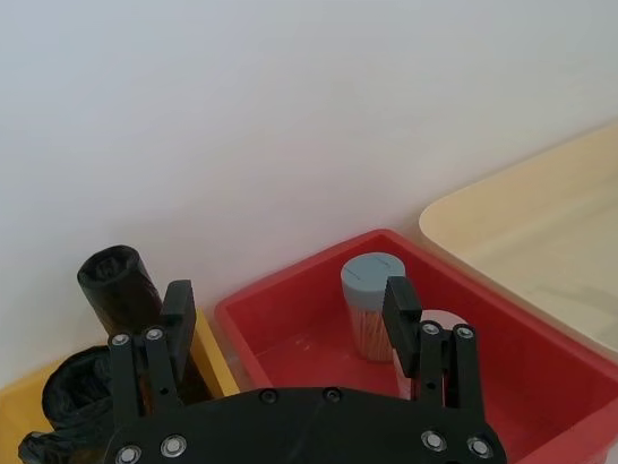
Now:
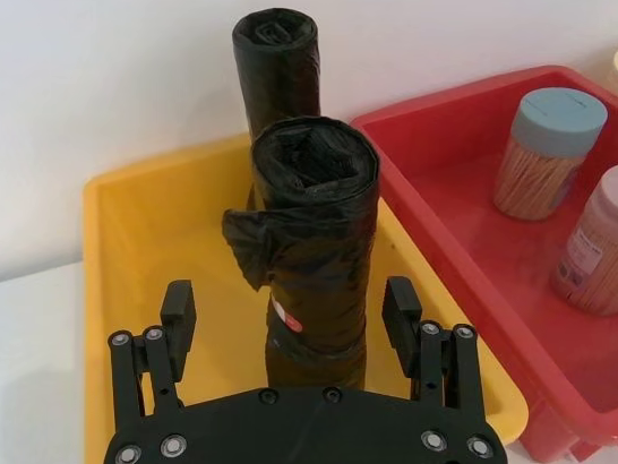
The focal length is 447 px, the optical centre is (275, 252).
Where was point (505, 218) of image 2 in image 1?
[366, 363]
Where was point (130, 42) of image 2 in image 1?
[17, 279]
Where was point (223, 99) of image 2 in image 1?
hidden
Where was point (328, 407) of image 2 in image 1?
on the gripper
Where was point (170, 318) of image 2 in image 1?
on the gripper
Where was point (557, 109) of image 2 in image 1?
[368, 272]
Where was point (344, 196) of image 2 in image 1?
[94, 416]
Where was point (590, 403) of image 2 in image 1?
out of view
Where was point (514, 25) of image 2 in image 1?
[333, 209]
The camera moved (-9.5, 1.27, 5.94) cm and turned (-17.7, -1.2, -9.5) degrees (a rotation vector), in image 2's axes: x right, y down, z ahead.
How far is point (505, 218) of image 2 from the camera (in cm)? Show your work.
In image 1: (366, 363)
Lens distortion: small
Corrected for the turn = (366, 363) rotated by (17.7, 1.2, 9.5) degrees = (365, 237)
Disparity in x = 365 − 505 = -140 px
Pixels from centre = 365 − 275 = 90 px
Depth = (focal length × move right − pixels from centre × move ahead) ÷ disparity = (447 × (-9.5) − 90 × 5.94) ÷ (-140) = (-4246.5 − 534.6) ÷ (-140) = -4781.1 ÷ (-140) = 34.2 cm
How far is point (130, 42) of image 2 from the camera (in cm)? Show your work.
In image 1: (17, 279)
Lens distortion: small
Corrected for the turn = (17, 279) rotated by (17.7, 1.2, 9.5) degrees = (29, 95)
Disparity in x = 29 − 130 = -101 px
Pixels from centre = 29 − 275 = -246 px
Depth = (focal length × move right − pixels from centre × move ahead) ÷ disparity = (447 × (-9.5) − (-246) × 5.94) ÷ (-101) = (-4246.5 − (-1461.24)) ÷ (-101) = -2785.26 ÷ (-101) = 27.6 cm
